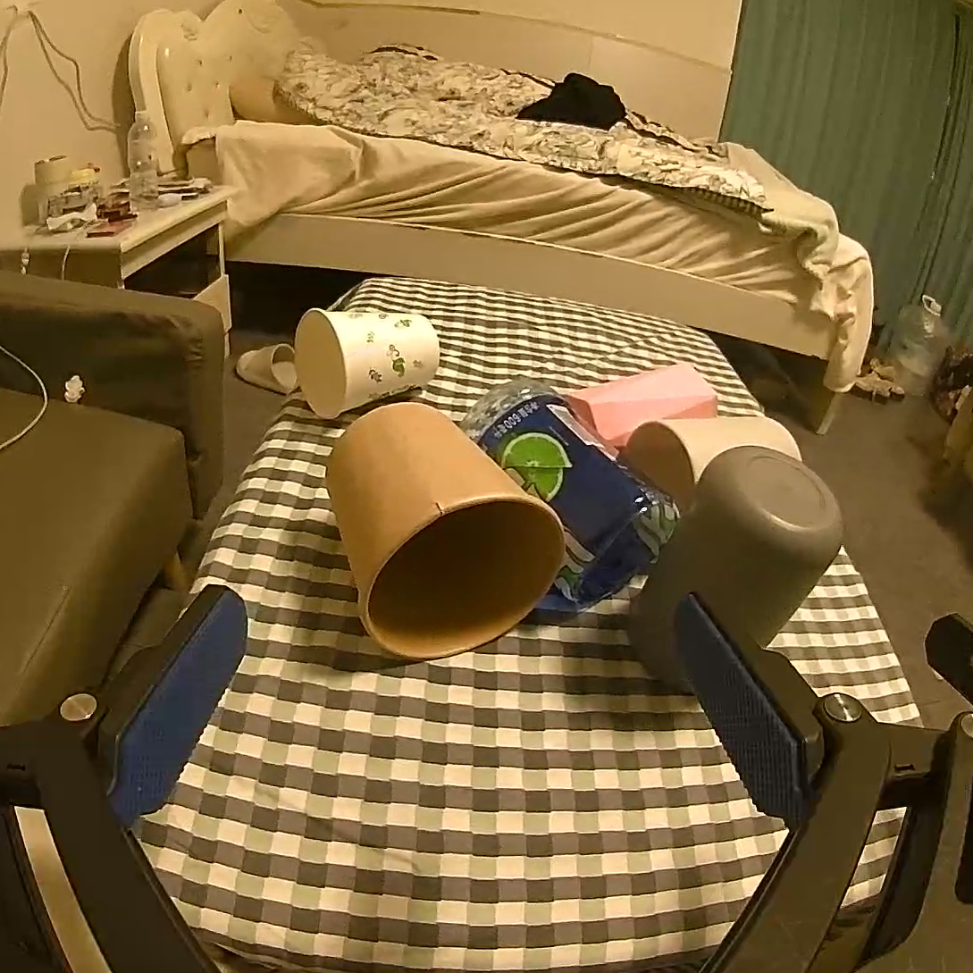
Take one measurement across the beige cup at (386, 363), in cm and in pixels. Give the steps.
True span ~ 9.5 cm
Opposite edges: (296, 363), (438, 363)
Span in pixels = 438 - 296 = 142 px
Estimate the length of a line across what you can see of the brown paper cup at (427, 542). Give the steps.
True span ~ 11.3 cm
Opposite edges: (329, 457), (517, 621)
Span in pixels = sqrt((517 - 329)**2 + (621 - 457)**2) = 249 px
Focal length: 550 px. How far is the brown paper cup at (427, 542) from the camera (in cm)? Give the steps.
Depth = focal length * true span / span in pixels = 550 * 11.3 / 249 = 25.0 cm
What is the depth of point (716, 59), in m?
2.035
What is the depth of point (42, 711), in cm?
36.1
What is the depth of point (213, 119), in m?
1.282
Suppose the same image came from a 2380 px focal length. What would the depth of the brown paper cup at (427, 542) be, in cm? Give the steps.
Depth = focal length * true span / span in pixels = 2380 * 11.3 / 249 = 108.0 cm
